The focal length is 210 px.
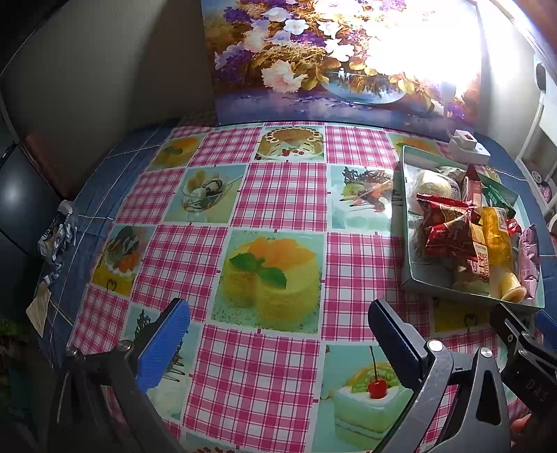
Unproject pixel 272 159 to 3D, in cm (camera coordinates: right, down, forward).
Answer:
(-0.9, -12.9, 32.9)

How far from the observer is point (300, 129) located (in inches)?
14.62

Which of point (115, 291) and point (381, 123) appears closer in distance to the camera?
point (115, 291)

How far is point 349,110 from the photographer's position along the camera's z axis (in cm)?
35.2

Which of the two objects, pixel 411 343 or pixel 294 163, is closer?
pixel 411 343

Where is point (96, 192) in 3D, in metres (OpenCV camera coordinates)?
(-0.461, -0.120, 0.390)

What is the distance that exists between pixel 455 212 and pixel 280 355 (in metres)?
0.233

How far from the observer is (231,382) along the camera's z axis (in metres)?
0.175

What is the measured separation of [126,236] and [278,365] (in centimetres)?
30.4

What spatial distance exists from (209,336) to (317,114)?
1.382ft

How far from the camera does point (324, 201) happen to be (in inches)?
10.82

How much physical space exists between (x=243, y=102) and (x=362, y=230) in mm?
354

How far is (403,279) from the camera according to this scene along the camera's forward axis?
0.196 m

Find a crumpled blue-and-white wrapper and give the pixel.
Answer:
[57,237]

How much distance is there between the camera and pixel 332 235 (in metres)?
0.249

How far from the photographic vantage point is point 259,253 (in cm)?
24.7

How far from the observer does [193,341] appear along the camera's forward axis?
20.1cm

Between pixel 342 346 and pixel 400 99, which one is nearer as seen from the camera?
pixel 342 346
